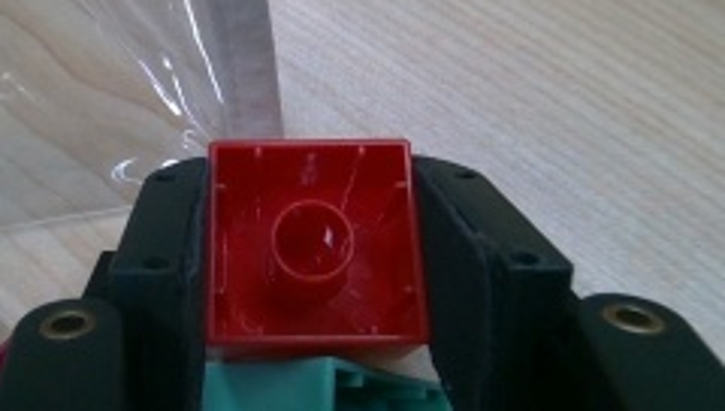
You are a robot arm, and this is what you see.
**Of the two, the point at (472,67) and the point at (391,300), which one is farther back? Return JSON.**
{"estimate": "point at (472,67)"}

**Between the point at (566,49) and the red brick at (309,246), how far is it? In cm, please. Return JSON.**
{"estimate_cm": 8.6}

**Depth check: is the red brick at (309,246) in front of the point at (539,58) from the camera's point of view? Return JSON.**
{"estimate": true}

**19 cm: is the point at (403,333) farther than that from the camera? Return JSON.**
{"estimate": false}

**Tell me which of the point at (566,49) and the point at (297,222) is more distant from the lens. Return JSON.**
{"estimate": "point at (566,49)"}

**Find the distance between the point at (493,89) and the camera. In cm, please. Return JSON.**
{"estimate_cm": 14.6}

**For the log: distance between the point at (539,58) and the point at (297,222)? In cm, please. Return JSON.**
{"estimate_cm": 8.1}

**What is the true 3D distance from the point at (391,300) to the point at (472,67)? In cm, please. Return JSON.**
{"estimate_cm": 7.2}

